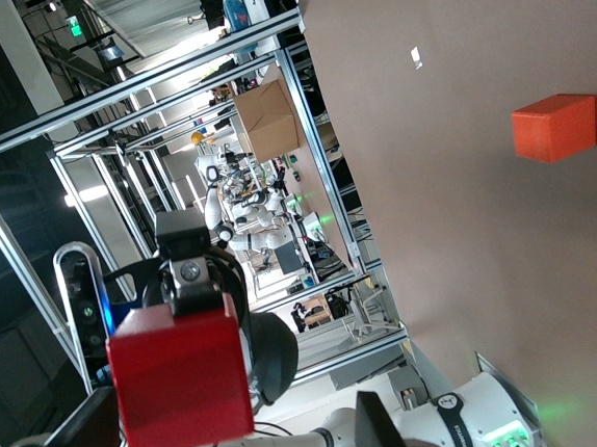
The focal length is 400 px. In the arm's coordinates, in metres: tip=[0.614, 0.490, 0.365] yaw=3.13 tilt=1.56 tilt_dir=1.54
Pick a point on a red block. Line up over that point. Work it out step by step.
Red block: at (181, 378)
Spot straight below the gripper: right of the image
Error right in the image ≈ -0.022 m
Error up in the image ≈ 0.018 m
Image right, in the arm's axes = (cos(yaw), sin(yaw)) = (cos(3.13), sin(3.13)) = (-1.000, 0.012)
Image up, in the arm's axes = (-sin(yaw), cos(yaw)) = (-0.012, -1.000)
Move = error right · image right + error up · image up = -0.022 · (-1.000, 0.012) + 0.018 · (-0.012, -1.000) = (0.022, -0.018) m
Target = tip + move = (0.614, 0.490) + (0.022, -0.018) = (0.636, 0.472) m
Distance to move = √(0.022² + (-0.018)²) = 0.028 m
Lined up before the move (within 0.02 m)? 0.028 ≥ 0.02, so no
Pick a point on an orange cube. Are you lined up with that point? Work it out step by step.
Orange cube: at (554, 127)
Spot straight below the gripper: right of the image
Error right in the image ≈ -0.034 m
Error up in the image ≈ -0.224 m
Image right, in the arm's axes = (cos(yaw), sin(yaw)) = (cos(3.13), sin(3.13)) = (-1.000, 0.012)
Image up, in the arm's axes = (-sin(yaw), cos(yaw)) = (-0.012, -1.000)
Move = error right · image right + error up · image up = -0.034 · (-1.000, 0.012) + (-0.224) · (-0.012, -1.000) = (0.037, 0.224) m
Target = tip + move = (0.614, 0.490) + (0.037, 0.224) = (0.651, 0.714) m
Distance to move = √(0.037² + 0.224²) = 0.227 m
Lined up (within 0.02 m)? 0.227 ≥ 0.02, so no
